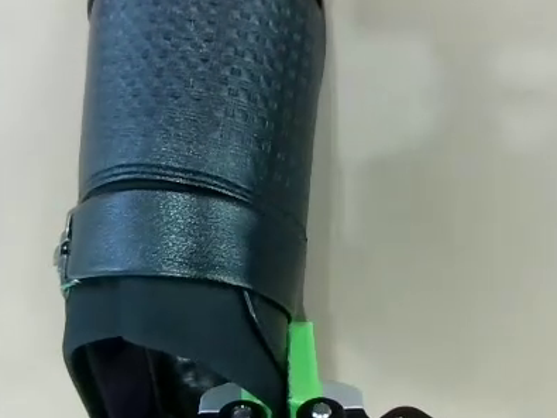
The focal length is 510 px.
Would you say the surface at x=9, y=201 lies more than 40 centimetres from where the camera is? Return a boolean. False
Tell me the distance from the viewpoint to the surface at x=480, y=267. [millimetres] ~193 millimetres.
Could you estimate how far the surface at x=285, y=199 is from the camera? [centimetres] ~14 centimetres.
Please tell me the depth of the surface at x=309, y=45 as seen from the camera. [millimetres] ~150 millimetres.
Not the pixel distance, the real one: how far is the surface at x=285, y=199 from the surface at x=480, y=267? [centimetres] ~10 centimetres.
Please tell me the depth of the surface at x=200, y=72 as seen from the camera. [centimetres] ~13 centimetres.
